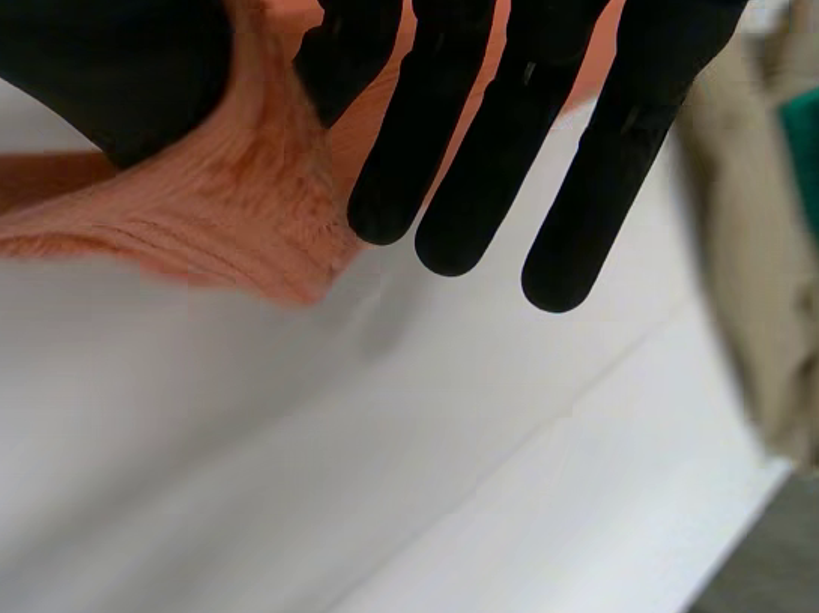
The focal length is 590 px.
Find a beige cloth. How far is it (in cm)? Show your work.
Location: (776, 293)
Edge pixels: (770, 36), (770, 446)
Size in pixels = 446 - 36 = 410 px
Physical size ≈ 21.2 cm
Depth = focal length * physical size / size in pixels = 590 * 21.2 / 410 = 30.5 cm
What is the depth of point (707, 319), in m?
0.302
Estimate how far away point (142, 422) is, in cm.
17.5
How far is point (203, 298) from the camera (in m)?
0.185
